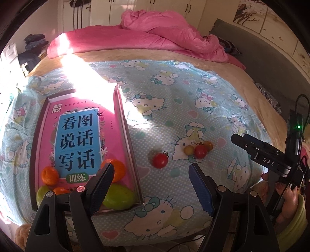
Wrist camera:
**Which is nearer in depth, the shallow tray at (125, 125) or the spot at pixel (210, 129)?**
shallow tray at (125, 125)

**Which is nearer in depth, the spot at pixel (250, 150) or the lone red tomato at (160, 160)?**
spot at pixel (250, 150)

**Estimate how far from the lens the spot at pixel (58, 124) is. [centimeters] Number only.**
22.7

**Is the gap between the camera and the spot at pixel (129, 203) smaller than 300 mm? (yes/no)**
yes

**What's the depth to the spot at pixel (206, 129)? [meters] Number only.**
0.311

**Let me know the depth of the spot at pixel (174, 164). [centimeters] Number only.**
24.3

